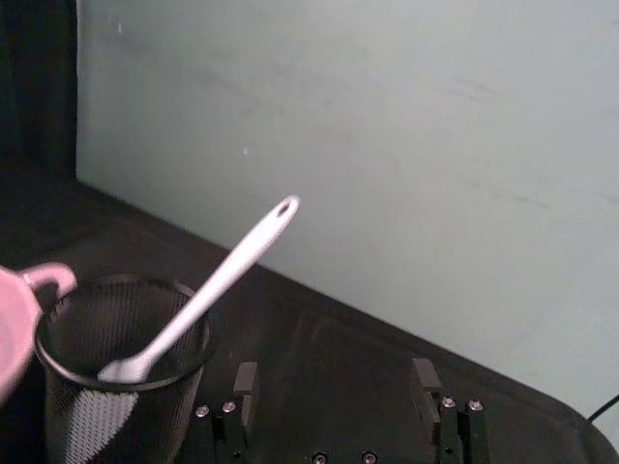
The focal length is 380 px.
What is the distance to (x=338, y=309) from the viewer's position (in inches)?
17.48

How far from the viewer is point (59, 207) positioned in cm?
44.7

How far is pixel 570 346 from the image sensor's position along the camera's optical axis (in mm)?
706

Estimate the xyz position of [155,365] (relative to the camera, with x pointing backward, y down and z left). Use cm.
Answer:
(-25.0, 8.8, 10.1)

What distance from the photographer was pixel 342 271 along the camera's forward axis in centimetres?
79.1

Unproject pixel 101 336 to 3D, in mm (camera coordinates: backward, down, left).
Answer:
(-234, 65, 129)

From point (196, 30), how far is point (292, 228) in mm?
418

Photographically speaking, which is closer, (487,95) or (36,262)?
(36,262)

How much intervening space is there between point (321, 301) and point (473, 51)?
45.9cm

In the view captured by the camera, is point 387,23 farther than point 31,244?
Yes

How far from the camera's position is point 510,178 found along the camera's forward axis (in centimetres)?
63.8

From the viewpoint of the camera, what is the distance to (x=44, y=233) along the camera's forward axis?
401 millimetres

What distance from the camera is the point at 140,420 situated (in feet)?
0.616

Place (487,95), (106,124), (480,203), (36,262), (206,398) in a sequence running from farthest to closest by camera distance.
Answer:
1. (106,124)
2. (480,203)
3. (487,95)
4. (36,262)
5. (206,398)

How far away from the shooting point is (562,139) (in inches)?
23.48

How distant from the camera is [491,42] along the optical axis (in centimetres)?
57.9

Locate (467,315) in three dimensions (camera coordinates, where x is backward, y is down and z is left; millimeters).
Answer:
(-745, 163, -312)

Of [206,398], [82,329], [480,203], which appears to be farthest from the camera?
[480,203]

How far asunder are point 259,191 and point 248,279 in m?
0.370

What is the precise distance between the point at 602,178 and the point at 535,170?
0.318 ft

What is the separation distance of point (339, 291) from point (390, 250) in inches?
5.70

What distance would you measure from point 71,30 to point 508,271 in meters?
0.958

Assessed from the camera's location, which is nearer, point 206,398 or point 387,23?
point 206,398
